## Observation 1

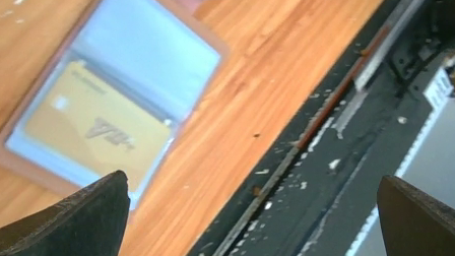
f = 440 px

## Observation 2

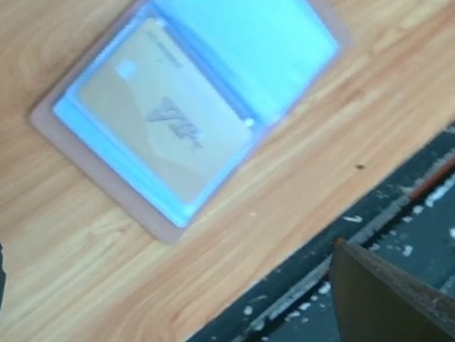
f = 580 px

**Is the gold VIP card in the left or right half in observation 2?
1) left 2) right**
1

